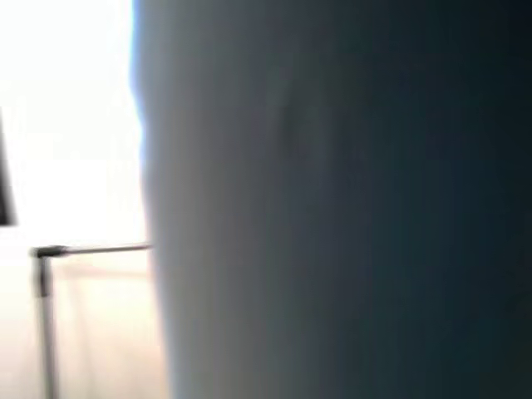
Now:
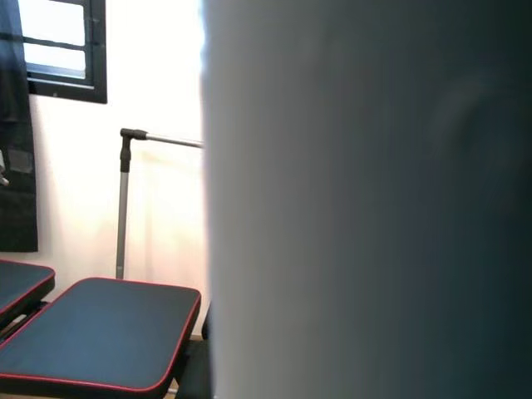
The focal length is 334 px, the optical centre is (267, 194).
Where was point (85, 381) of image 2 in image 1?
out of view
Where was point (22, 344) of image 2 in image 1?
out of view
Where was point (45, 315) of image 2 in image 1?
out of view
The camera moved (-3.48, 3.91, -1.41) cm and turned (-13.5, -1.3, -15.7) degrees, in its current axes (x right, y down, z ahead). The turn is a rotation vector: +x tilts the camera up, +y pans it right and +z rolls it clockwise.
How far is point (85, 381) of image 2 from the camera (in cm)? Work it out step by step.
Same point in image 1: out of view, so can't triangulate
Depth ≈ 71.8 cm
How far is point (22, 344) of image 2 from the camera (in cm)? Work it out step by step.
Same point in image 1: out of view, so can't triangulate
Depth ≈ 75.8 cm
